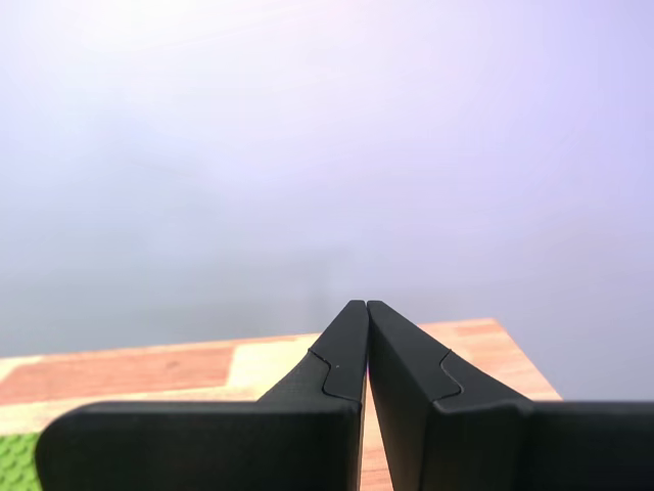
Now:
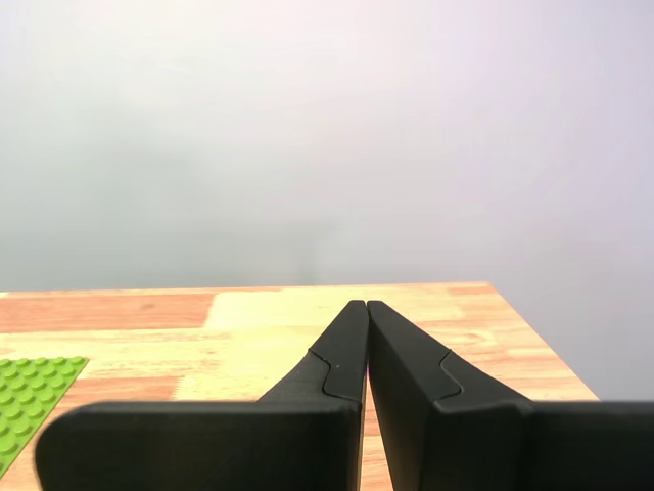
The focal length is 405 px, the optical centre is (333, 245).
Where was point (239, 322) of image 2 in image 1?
[259, 378]
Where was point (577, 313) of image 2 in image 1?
[591, 323]
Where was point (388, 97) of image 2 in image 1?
[388, 128]
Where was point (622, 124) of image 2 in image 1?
[622, 136]
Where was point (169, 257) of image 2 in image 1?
[186, 293]
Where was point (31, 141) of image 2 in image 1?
[51, 194]
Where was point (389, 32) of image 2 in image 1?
[385, 66]
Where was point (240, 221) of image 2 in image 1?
[252, 255]
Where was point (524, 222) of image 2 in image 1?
[531, 238]
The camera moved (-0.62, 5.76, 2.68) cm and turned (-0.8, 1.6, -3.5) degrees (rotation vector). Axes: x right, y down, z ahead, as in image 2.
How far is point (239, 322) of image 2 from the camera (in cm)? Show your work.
In image 1: (259, 378)
Lens distortion: small
With the camera's turn undone = (259, 378) rotated by (0.8, -1.6, 3.5) degrees = (240, 367)
Shift in y = 367 − 322 = 45 px
Pixels from centre = 367 − 245 = 122 px
Depth = (focal length × move down − pixels from centre × move ahead) / shift = (405 × 5.76 − 122 × 2.68) / 45 = (2332.8 − 326.96) / 45 = 2005.84 / 45 = 44.6 cm
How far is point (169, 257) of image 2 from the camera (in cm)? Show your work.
In image 1: (186, 293)
Lens distortion: small
With the camera's turn undone = (186, 293) rotated by (0.8, -1.6, 3.5) degrees = (171, 278)
Shift in y = 278 − 257 = 21 px
Pixels from centre = 278 − 245 = 33 px
Depth = (focal length × move down − pixels from centre × move ahead) / shift = (405 × 5.76 − 33 × 2.68) / 21 = (2332.8 − 88.44) / 21 = 2244.36 / 21 = 106.9 cm
